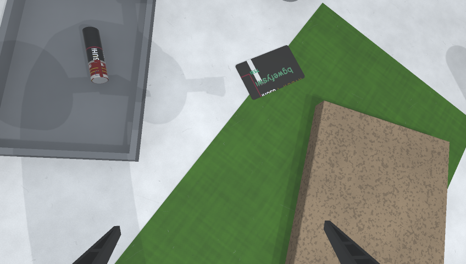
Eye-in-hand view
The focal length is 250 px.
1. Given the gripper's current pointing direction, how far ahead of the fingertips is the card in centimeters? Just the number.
25
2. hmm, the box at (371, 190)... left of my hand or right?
right
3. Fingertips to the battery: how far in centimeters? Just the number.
26
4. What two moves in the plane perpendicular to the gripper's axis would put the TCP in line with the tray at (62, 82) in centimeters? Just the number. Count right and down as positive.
-19, -5
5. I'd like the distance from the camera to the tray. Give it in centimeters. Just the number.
30
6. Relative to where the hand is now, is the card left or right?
right
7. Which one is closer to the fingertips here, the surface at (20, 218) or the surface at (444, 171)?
surface at (20, 218)
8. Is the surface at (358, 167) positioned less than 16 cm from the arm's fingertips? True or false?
False.
